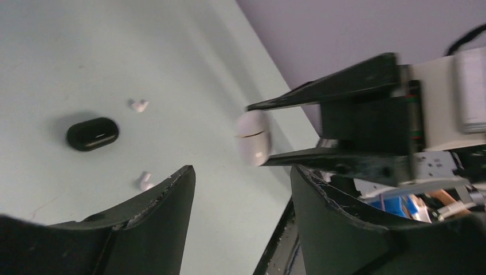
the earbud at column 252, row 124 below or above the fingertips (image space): above
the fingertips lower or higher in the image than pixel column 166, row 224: higher
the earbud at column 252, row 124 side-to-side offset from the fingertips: 0.8cm right
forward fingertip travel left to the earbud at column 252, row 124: 5.0cm
